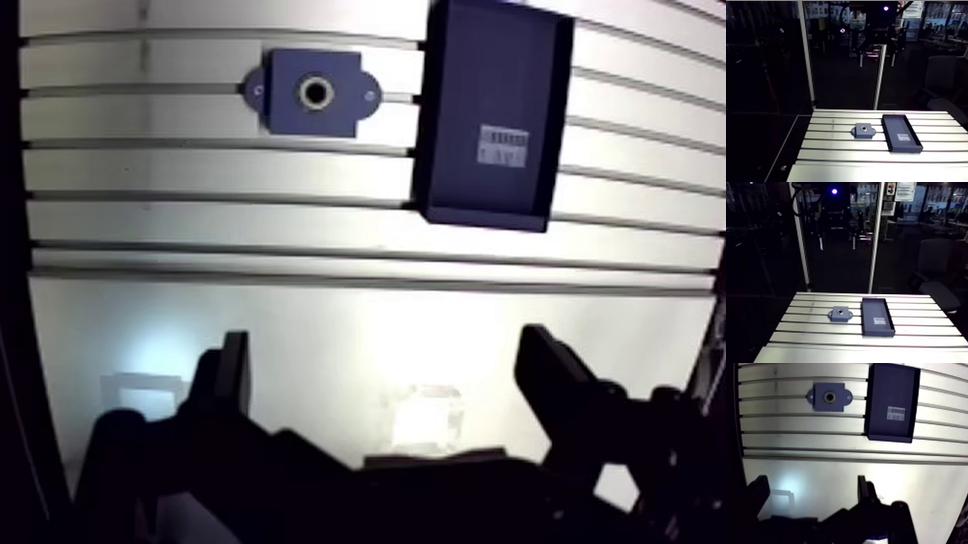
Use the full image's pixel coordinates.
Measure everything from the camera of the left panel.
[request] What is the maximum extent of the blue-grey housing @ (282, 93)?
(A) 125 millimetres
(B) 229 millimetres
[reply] A
